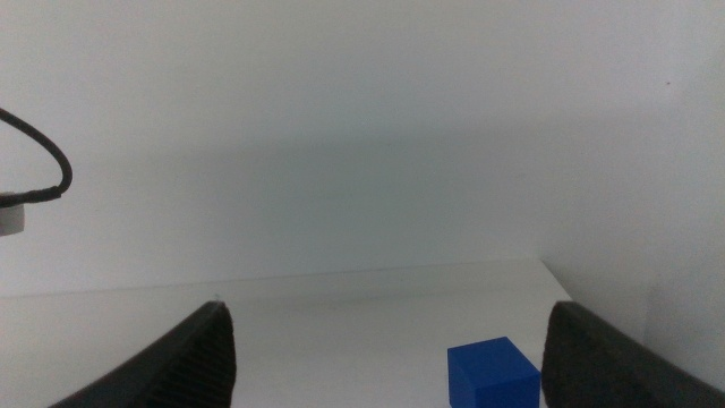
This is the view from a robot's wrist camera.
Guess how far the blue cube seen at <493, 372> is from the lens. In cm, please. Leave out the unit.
34.3
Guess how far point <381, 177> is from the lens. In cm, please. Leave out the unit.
63.6
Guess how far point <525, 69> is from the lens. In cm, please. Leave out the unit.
59.8
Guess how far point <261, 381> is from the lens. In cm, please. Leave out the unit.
45.5
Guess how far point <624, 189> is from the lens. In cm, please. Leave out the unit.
64.4
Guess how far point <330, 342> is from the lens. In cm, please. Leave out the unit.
50.8
